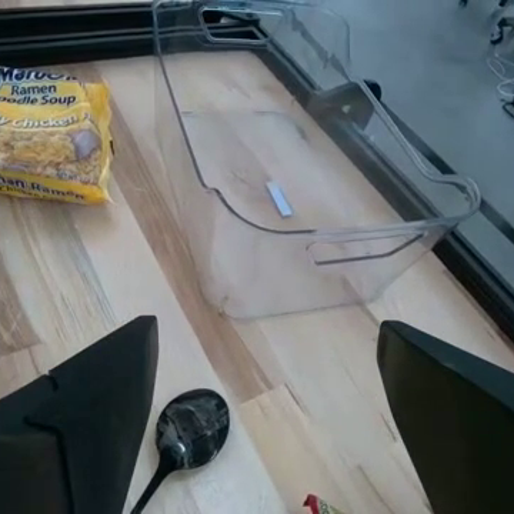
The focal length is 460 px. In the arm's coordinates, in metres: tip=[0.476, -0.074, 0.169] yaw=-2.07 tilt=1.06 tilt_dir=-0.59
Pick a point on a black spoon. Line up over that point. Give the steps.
Black spoon: pixel (182, 430)
Spot straight below the gripper: (187, 507)
Offset right in the image ≈ -0.007 m
Offset up in the image ≈ 0.036 m
Image right, in the arm's axes = (cos(yaw), sin(yaw)) = (cos(-2.07), sin(-2.07)) = (-0.479, -0.878)
Image up, in the arm's axes = (-sin(yaw), cos(yaw)) = (0.878, -0.479)
Move = offset right · image right + offset up · image up = -0.007 · (-0.479, -0.878) + 0.036 · (0.878, -0.479) = (0.035, -0.011) m
Target = tip + move = (0.476, -0.074) + (0.035, -0.011) = (0.511, -0.085) m
Length of the move = √(0.035² + (-0.011)²) = 0.037 m
Lined up before the move (within 0.02 m)? 0.037 ≥ 0.02, so no
